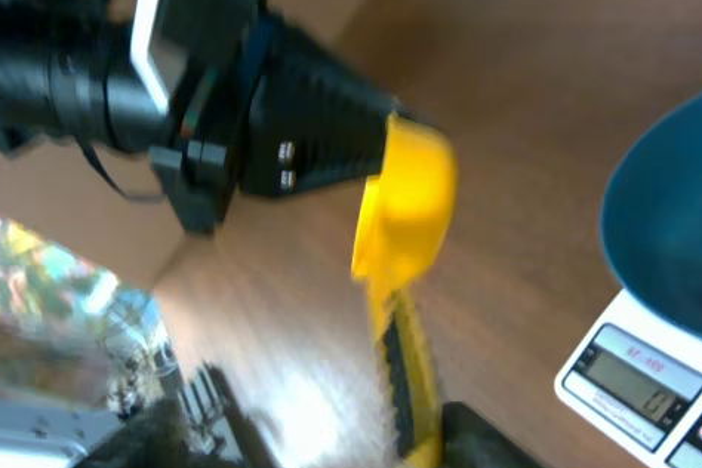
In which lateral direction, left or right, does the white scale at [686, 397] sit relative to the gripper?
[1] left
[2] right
[2] right

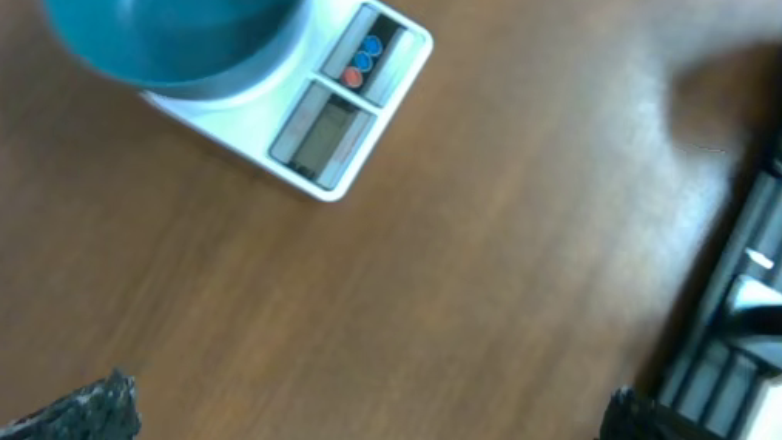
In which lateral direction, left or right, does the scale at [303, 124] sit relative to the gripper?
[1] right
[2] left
[2] left

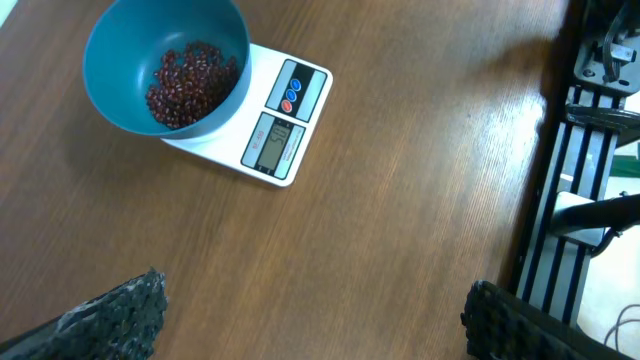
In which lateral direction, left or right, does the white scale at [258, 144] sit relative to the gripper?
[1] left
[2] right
[1] left

